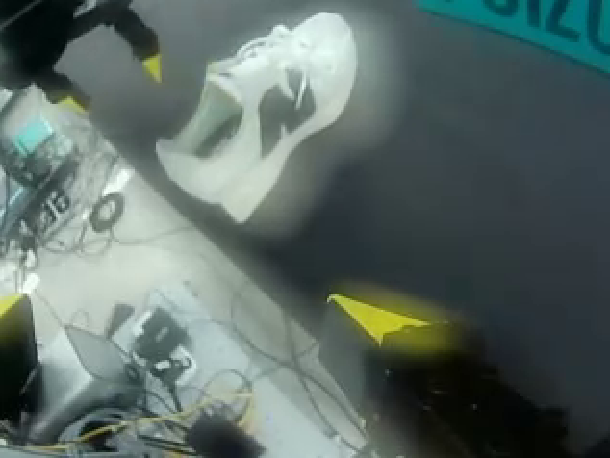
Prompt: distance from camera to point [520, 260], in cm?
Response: Seen from the camera, point [520, 260] lies at a depth of 32.4 cm.

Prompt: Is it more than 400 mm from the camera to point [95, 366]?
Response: yes

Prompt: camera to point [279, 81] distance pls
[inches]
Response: Along the camera's viewing axis, point [279, 81] is 15.4 in out.

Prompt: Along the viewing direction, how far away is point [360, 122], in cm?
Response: The camera sees point [360, 122] at a depth of 44.1 cm.

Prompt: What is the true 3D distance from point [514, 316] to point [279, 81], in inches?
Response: From point [514, 316] to point [279, 81] it is 12.4 in.

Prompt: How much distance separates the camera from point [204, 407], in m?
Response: The estimated depth of point [204, 407] from the camera is 1.016 m.

